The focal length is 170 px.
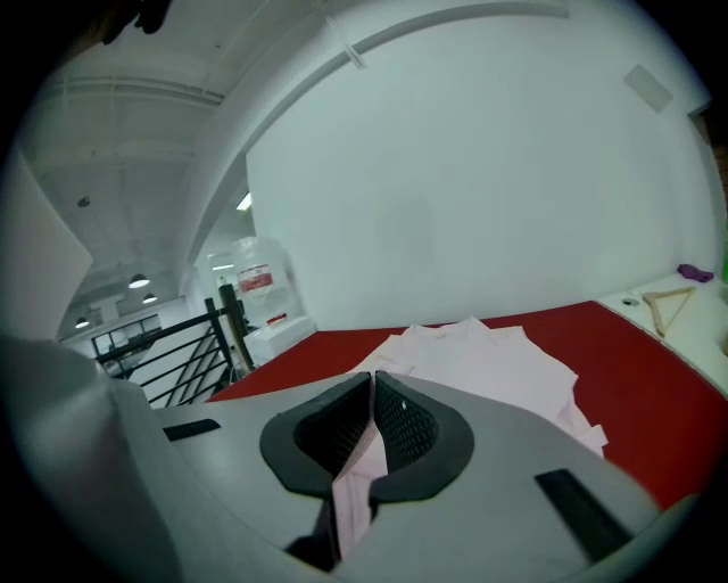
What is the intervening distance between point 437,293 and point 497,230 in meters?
0.29

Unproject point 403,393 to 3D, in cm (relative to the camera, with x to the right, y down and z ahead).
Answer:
(1.6, 5.4, 8.0)

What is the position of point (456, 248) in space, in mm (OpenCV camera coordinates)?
(277, -132, 522)

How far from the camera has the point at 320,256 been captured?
0.79 m

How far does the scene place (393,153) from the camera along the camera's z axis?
20.95 inches

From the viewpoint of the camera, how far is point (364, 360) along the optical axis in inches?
17.90

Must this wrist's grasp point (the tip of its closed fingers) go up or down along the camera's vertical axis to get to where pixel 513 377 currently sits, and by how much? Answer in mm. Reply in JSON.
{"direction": "down", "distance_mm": 105}

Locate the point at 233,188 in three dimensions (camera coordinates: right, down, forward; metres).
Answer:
(-1.361, -0.992, 1.277)

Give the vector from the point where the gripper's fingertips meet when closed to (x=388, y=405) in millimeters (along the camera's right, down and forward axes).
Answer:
(16, 12, -21)

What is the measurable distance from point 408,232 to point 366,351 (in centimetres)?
42.8

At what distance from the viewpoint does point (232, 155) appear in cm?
91.8

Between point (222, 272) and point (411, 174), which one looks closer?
point (411, 174)

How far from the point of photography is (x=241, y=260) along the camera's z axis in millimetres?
692

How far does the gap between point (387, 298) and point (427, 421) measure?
0.61 meters

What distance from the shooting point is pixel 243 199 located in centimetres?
279.1

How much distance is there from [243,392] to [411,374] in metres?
0.50

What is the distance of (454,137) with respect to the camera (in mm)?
428

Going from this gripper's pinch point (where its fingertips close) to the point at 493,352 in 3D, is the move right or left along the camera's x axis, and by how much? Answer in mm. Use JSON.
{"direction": "right", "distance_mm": 278}

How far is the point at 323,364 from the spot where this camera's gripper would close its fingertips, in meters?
0.47

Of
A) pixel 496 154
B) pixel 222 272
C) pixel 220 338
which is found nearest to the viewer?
pixel 496 154

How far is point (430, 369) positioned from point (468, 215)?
46.7 centimetres

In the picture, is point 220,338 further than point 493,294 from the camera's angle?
Yes

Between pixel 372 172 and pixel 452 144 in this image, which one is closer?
pixel 452 144

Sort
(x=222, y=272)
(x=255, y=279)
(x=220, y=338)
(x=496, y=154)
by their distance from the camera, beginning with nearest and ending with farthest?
(x=496, y=154) → (x=255, y=279) → (x=220, y=338) → (x=222, y=272)

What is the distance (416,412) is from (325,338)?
2.384ft

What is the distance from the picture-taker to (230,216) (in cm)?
295.5

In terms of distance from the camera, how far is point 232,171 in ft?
3.42
